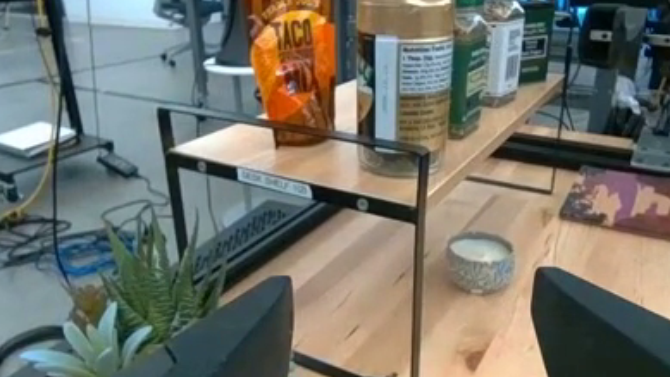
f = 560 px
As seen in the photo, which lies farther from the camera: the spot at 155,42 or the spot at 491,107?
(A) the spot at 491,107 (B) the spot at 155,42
(B)
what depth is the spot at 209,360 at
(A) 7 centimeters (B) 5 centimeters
(A)
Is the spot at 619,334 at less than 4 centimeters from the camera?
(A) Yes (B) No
(B)
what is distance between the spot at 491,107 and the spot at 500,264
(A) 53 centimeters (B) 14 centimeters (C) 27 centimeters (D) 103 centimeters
(B)
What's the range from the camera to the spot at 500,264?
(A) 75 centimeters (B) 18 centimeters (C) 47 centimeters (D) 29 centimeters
(C)
